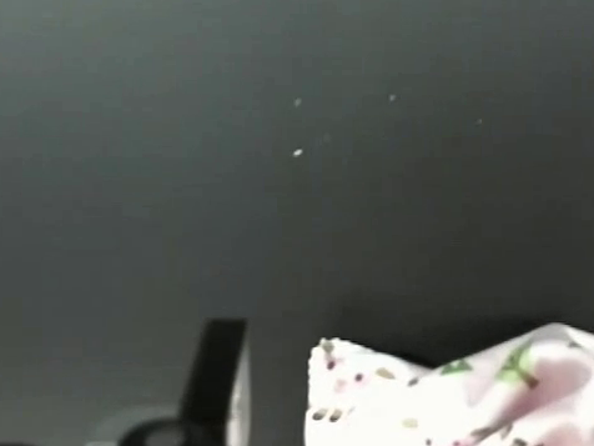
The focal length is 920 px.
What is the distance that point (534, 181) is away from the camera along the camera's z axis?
22.7 cm

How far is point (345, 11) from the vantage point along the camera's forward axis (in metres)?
0.22

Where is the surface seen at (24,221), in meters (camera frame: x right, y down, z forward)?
(-0.077, 0.000, 0.262)

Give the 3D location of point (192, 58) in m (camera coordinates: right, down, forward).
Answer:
(-0.026, -0.042, 0.237)

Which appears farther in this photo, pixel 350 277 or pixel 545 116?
pixel 350 277

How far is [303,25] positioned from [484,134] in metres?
0.05

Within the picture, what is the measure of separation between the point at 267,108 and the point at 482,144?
0.06 meters

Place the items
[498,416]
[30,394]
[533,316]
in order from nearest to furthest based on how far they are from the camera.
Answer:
1. [498,416]
2. [533,316]
3. [30,394]

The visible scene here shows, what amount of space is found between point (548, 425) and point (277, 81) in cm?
10.7

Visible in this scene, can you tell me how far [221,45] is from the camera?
234 mm

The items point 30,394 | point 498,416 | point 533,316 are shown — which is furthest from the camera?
point 30,394

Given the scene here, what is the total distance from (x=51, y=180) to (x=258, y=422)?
9.1cm

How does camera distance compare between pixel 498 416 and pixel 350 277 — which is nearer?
pixel 498 416

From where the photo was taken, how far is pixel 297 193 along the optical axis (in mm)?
242

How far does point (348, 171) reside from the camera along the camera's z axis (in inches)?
9.31

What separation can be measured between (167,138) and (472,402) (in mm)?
104

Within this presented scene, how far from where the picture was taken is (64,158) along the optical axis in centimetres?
25.3

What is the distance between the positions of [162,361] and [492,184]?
0.11 metres

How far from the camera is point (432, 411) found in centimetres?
22.4

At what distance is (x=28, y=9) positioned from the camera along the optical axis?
24.3cm

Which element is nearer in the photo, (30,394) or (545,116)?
(545,116)

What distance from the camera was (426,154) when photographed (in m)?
0.23

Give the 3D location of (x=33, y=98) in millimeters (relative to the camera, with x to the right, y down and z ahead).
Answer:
(-71, -33, 250)
